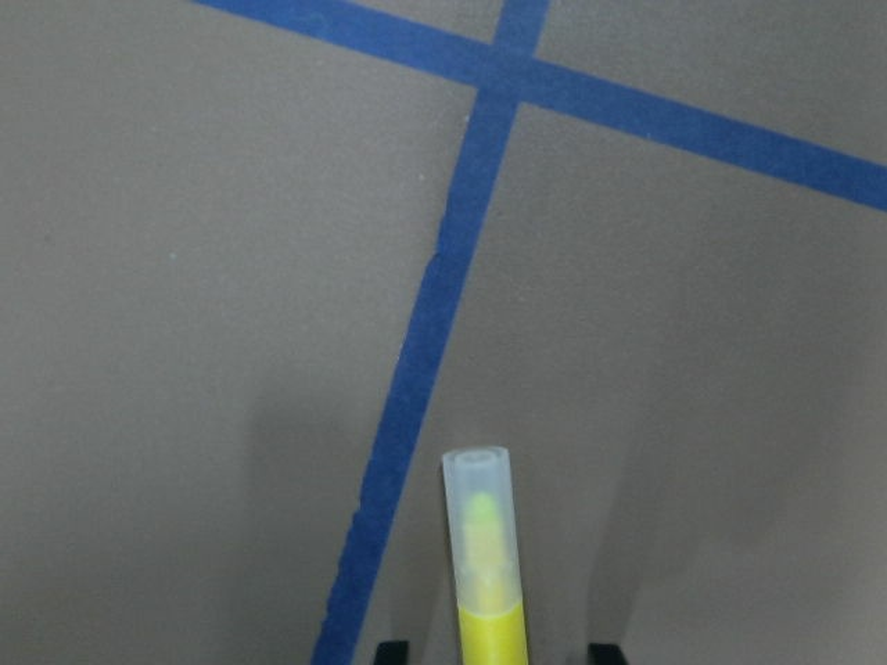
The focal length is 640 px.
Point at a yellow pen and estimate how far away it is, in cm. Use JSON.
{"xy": [476, 471], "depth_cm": 14.9}
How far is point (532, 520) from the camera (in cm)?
16.0
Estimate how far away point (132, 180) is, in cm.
15.1
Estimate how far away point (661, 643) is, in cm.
16.3
